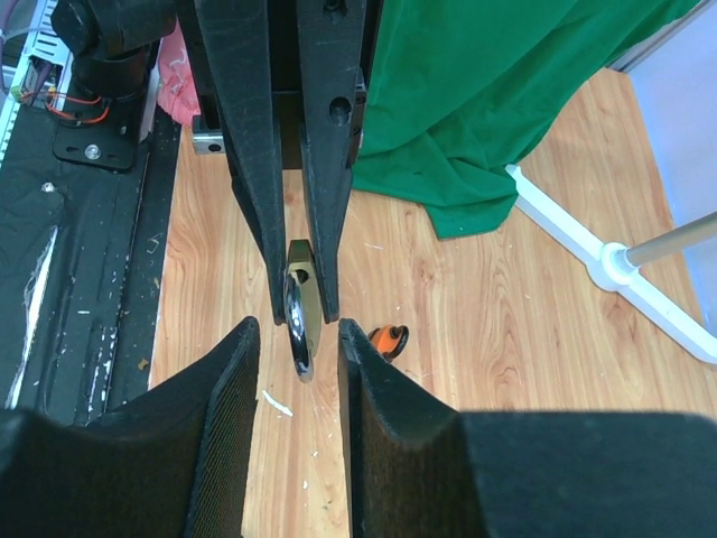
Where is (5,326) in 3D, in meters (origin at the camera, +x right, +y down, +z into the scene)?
(-0.278, 0.045, 0.355)

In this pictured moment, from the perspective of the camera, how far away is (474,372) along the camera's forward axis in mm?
517

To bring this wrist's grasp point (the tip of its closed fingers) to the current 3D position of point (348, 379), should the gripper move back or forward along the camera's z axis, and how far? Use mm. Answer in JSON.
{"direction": "back", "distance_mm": 52}

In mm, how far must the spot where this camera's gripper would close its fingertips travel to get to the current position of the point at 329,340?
321

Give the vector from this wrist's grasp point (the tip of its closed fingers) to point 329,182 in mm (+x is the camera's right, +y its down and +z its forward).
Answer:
(7, -50, 25)

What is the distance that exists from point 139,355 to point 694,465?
0.420 m

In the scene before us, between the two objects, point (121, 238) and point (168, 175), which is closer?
point (121, 238)

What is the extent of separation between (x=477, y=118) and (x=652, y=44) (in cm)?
43.4

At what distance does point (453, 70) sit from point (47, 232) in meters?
0.397

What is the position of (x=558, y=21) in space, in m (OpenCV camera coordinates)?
(0.174, -0.216, 0.432)

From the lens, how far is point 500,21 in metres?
0.425

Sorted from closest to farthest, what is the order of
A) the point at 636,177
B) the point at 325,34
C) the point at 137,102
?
the point at 325,34 → the point at 137,102 → the point at 636,177

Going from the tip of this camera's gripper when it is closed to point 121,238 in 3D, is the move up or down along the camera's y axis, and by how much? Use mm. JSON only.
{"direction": "up", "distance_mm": 46}

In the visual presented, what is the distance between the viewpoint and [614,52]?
55.8cm

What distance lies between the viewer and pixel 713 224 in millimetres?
512

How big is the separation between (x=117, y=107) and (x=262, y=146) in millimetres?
366

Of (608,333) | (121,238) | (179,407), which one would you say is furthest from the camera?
(608,333)

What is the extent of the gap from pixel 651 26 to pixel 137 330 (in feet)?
1.962

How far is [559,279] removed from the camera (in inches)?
24.15

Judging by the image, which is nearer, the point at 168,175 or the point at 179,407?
the point at 179,407

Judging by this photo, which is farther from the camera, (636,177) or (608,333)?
(636,177)

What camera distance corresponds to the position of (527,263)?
23.68 inches

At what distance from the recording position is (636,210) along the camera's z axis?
722 millimetres

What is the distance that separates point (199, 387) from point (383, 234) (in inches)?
17.86

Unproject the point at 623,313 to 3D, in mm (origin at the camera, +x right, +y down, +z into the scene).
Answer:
(334, 56, 636)

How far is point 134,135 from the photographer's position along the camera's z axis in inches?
17.72

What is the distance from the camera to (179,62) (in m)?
0.441
